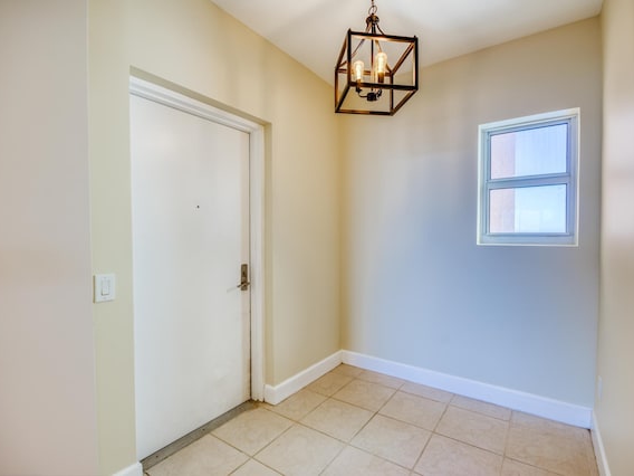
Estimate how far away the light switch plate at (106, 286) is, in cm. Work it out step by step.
Edge pixels: (104, 273), (104, 302)
True size ≈ 13.8 cm
Apparent size = 302 - 273 = 29 px
Focal length ≈ 300 px
Depth = focal length * true size / apparent size = 300 * 13.8 / 29 = 142.8 cm
